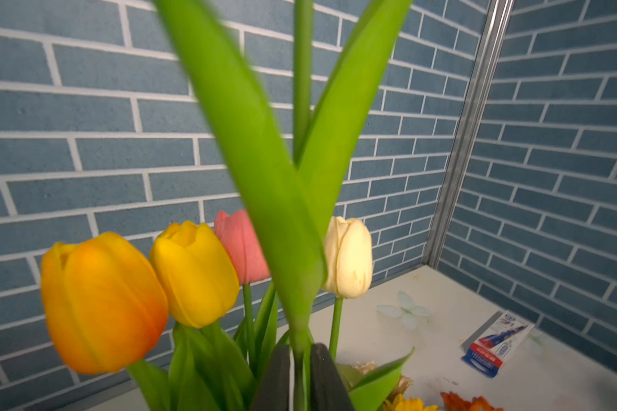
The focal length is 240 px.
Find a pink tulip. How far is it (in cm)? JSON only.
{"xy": [235, 231], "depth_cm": 13.2}
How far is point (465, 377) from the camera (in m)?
0.402
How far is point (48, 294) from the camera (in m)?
0.080
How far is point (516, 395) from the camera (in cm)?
38.1
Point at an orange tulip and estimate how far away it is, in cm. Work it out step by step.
Location: (104, 298)
Edges: (91, 239), (119, 369)
Size in the image = sqrt((119 - 91)**2 + (369 - 239)**2) = 133 px
True size ~ 4.5 cm
Distance from the camera = focal length * true size / size in the image = 240 * 4.5 / 133 = 8.1 cm
